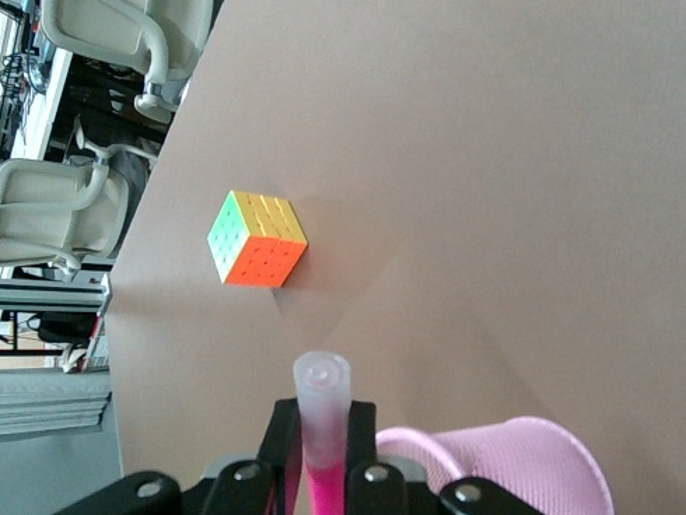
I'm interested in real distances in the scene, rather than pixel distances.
distance from pixel 251,396 to pixel 90,242 is roughly 1.578 m
distance from pixel 647,311 to pixel 664,248 is roughly 0.031 m
distance from pixel 640,393 to pixel 431,483 is roughly 0.113 m
